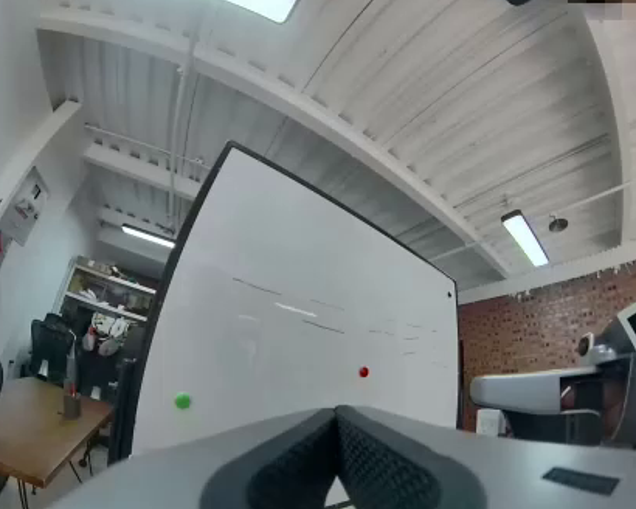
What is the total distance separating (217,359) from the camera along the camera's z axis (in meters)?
0.449

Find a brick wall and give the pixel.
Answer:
[571,312]

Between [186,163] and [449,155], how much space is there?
2.750 meters

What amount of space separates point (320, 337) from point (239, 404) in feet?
0.871

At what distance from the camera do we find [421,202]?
220.8 centimetres

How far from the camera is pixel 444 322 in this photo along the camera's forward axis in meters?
1.002

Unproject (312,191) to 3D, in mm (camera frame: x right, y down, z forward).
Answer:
(-19, -208, 773)

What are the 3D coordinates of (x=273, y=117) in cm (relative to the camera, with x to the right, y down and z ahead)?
(-39.1, -119.0, 191.5)

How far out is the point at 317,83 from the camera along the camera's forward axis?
63.53 inches

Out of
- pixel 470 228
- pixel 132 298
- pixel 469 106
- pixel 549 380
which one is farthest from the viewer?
pixel 132 298

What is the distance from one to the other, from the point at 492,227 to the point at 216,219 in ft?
10.585

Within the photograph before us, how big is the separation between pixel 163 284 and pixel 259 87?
161.7 cm

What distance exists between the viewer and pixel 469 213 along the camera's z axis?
2.488 meters

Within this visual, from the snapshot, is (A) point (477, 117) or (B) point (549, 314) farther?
(B) point (549, 314)

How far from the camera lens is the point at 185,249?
0.494 metres

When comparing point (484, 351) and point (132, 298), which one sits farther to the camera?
point (132, 298)

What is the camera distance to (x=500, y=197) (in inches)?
85.39

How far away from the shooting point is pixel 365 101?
1681 millimetres
